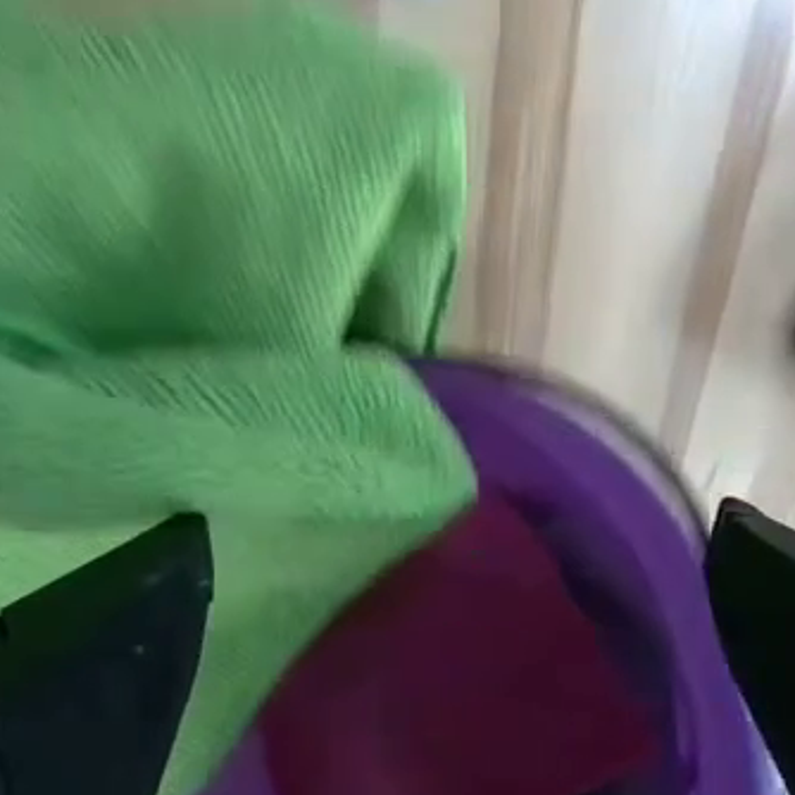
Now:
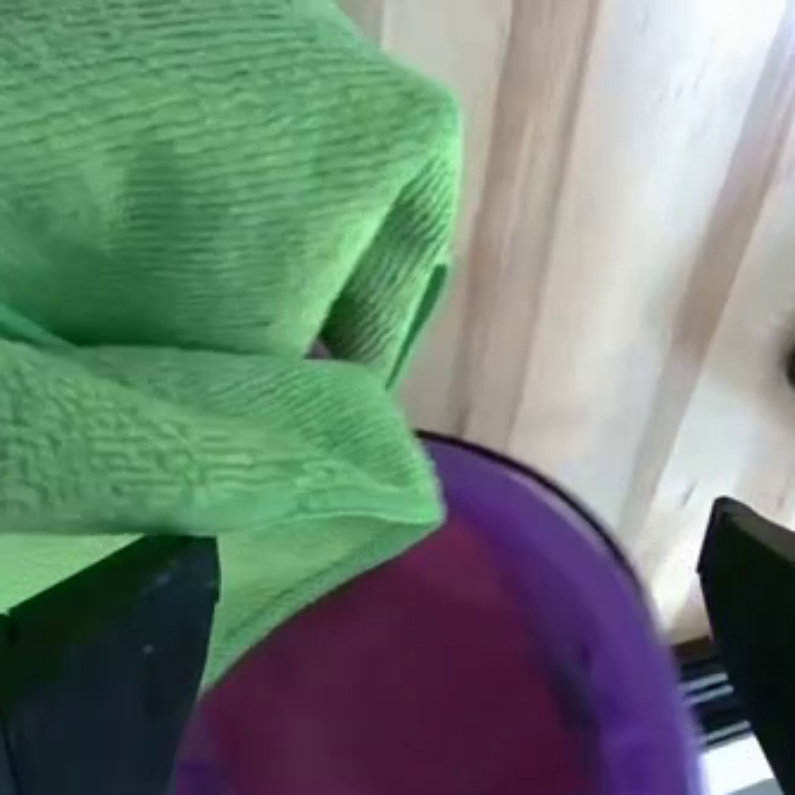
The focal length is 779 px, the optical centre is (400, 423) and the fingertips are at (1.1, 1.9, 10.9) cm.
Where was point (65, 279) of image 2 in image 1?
[100, 290]
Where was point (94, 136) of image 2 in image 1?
[123, 152]
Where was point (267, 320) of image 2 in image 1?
[292, 312]
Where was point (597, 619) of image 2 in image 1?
[653, 587]
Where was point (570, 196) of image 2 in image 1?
[568, 199]
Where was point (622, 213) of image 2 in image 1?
[620, 218]
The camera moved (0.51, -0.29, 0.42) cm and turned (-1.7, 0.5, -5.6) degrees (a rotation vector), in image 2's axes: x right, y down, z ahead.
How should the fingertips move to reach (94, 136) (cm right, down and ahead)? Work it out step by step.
Same point in image 1: (123, 152)
Lens distortion: small
With the camera's turn undone = (123, 152) rotated by (1.7, -0.5, 5.6) degrees = (141, 98)
Parallax in x = 141 - 94 = 47 px
Pixels from centre = 141 - 400 = -259 px
Depth = (focal length · move right - pixels from centre · move ahead) / parallax = (779 · 0.51 - (-259) · 0.42) / 47 = (397.29 - (-108.78)) / 47 = 506.07 / 47 = 10.8 cm
Right of the camera = (x - centre x) · depth / focal length = (94 - 400) · 10.8 / 779 = -4.2 cm
Down from the camera = (y - centre y) · depth / focal length = (136 - 423) · 10.8 / 779 = -4.0 cm
From the fingertips = (right, down, depth) - fingertips = (-4.2, -4.0, 10.8) - (1.1, 1.9, 10.9) = (-5.3, -5.9, -0.1) cm
Between the fingers? no
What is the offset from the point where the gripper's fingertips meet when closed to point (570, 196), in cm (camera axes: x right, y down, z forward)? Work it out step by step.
Same point in image 1: (568, 199)
Lens distortion: small
With the camera's turn undone = (568, 199) rotated by (1.7, -0.5, 5.6) degrees = (585, 192)
Parallax in x = 585 - 570 = 15 px
Pixels from centre = 585 - 400 = 185 px
Depth = (focal length · move right - pixels from centre · move ahead) / parallax = (779 · 0.51 - 185 · 0.42) / 15 = (397.29 - 77.7) / 15 = 319.59 / 15 = 21.3 cm
Right of the camera = (x - centre x) · depth / focal length = (570 - 400) · 21.3 / 779 = 4.6 cm
Down from the camera = (y - centre y) · depth / focal length = (196 - 423) · 21.3 / 779 = -6.2 cm
From the fingertips = (right, down, depth) - fingertips = (4.6, -6.2, 21.3) - (1.1, 1.9, 10.9) = (3.5, -8.1, 10.4) cm
Between the fingers? no
